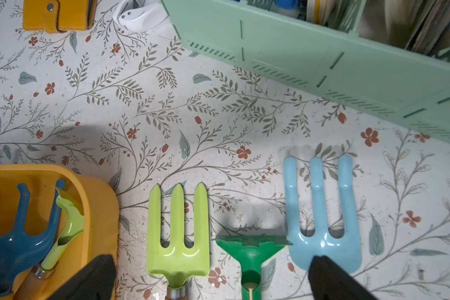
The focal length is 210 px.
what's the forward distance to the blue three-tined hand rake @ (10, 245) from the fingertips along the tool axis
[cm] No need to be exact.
10
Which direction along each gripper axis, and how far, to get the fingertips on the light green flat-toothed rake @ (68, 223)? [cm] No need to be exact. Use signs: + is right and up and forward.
[-17, -10, 12]
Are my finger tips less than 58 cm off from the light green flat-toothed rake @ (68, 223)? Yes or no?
Yes
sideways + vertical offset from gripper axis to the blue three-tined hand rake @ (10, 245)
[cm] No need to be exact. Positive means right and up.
[-24, -11]
